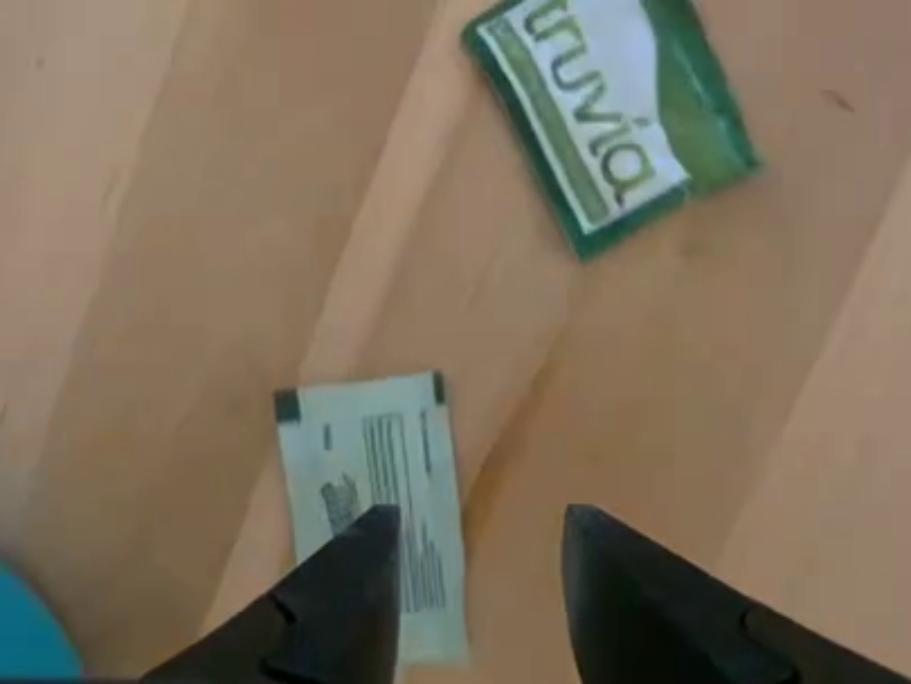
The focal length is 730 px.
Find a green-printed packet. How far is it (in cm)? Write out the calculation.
Position in the image: (603, 68)
Edges: (523, 142), (709, 46)
Apparent size = √((709 - 523)² + (142 - 46)²) = 209 px
Physical size ≈ 3.8 cm
Distance = focal length · physical size / apparent size = 730 · 3.8 / 209 = 13.3 cm
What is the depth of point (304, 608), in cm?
7.2
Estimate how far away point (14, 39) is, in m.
0.147
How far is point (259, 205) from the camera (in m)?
0.145
